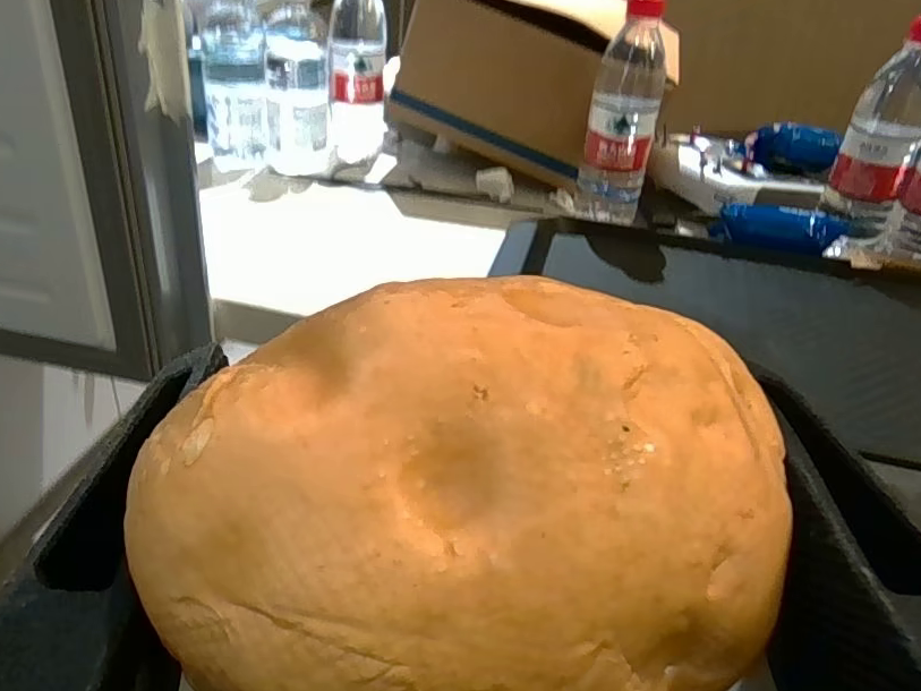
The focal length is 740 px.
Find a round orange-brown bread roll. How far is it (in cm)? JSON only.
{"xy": [459, 518], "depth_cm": 7.0}
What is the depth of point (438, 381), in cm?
7.3
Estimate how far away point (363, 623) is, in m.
0.066
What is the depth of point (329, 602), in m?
0.067
